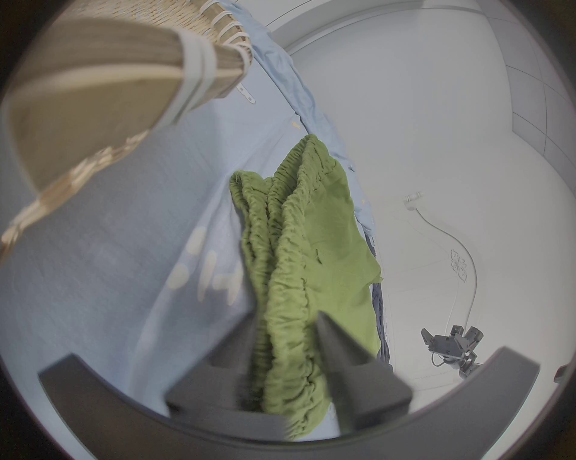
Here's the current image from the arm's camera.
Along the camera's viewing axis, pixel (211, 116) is 11.2 cm out.
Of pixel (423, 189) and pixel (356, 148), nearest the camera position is pixel (423, 189).
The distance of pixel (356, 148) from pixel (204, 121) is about 169.2 cm.
